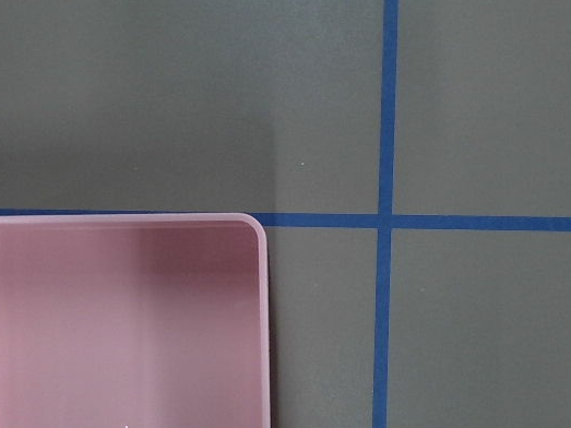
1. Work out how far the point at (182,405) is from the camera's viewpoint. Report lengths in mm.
378 millimetres
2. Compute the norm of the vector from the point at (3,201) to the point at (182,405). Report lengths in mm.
210 millimetres
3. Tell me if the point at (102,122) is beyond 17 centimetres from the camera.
Yes
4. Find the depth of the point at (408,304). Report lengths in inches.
15 inches
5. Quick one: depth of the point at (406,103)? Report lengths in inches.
14 inches
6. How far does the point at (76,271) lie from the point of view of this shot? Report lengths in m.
0.38 metres
